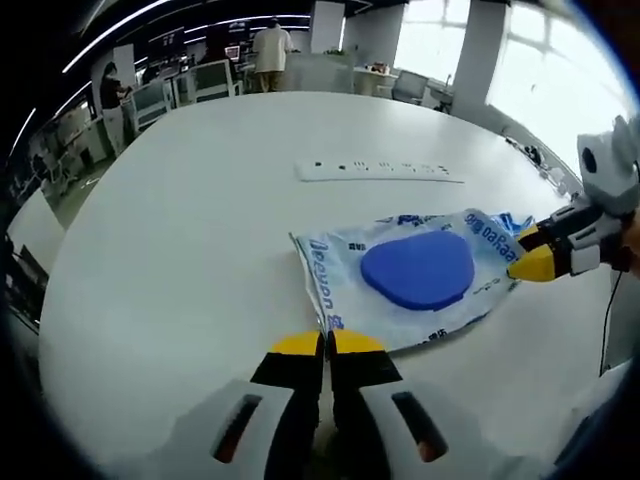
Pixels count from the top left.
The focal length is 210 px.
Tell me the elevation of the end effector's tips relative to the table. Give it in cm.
~2.2cm
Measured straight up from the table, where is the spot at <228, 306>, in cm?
~0.0cm
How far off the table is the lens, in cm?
~14.9cm
